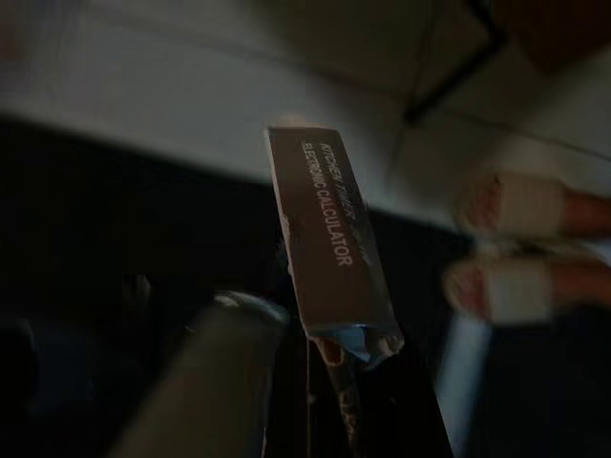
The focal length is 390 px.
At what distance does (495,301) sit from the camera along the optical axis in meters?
0.56

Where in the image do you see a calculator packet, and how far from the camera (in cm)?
(329,244), 8.0 cm

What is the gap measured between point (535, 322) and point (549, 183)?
213 mm

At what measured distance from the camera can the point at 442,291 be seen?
1.962 feet

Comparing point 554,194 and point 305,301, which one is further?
point 554,194

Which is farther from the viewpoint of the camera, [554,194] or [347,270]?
[554,194]

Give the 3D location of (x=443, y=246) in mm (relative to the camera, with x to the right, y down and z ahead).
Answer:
(221, 34, 616)

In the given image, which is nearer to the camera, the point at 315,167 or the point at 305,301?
the point at 305,301

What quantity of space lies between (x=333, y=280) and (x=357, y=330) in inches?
0.42

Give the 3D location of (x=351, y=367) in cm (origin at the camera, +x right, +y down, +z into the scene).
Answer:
(0.8, 2.4, 6.6)

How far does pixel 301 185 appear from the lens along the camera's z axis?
0.319ft

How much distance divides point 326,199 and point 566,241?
625 millimetres

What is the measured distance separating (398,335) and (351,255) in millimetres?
18

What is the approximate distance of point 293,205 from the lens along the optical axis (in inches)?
3.52

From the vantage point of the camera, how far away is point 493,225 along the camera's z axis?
57.4 cm

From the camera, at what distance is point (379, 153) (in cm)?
63.7

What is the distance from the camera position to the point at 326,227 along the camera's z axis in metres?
0.08

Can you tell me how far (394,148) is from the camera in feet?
2.08
